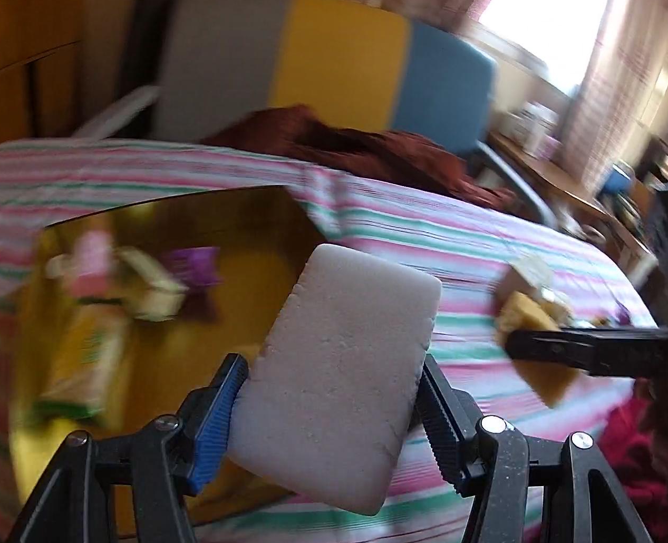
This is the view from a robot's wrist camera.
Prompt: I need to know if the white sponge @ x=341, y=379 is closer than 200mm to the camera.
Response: Yes.

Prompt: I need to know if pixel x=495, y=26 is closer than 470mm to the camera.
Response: No.

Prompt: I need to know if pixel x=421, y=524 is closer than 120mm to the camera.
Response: No.

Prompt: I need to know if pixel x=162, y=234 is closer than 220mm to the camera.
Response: No.

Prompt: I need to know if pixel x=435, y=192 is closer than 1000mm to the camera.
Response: Yes.

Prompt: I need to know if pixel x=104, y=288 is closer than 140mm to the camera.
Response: No.

